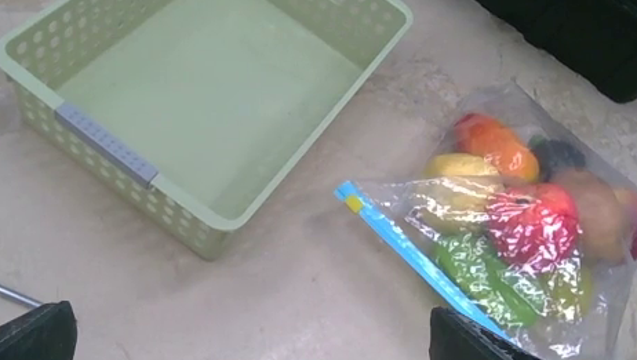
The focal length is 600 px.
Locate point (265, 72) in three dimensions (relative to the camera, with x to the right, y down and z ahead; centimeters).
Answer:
(-5.1, -10.1, 56.7)

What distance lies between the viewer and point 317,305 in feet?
1.53

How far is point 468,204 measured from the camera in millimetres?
474

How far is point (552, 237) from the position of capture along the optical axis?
454 millimetres

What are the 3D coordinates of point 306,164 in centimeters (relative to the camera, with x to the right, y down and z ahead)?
(-1.1, -1.3, 53.1)

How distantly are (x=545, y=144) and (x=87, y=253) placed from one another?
16.37 inches

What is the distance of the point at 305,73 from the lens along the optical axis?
582 millimetres

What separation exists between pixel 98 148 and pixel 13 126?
0.12 metres

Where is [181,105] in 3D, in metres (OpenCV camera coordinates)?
(-0.120, -0.064, 0.516)

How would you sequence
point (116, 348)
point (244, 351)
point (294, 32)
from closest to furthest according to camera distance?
1. point (116, 348)
2. point (244, 351)
3. point (294, 32)

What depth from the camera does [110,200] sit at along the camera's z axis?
453 mm

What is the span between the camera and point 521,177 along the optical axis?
507mm

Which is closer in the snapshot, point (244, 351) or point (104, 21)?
point (244, 351)

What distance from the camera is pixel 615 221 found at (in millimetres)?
484

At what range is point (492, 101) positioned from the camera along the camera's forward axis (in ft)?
2.13

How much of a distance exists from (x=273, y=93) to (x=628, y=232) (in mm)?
322

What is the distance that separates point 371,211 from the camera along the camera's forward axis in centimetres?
46.3

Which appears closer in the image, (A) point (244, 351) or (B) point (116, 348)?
(B) point (116, 348)

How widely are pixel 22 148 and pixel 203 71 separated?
17.2cm

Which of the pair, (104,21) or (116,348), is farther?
(104,21)

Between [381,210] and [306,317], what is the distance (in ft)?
0.33

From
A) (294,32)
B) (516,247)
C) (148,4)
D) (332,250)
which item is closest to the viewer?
(516,247)

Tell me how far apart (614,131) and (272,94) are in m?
0.41
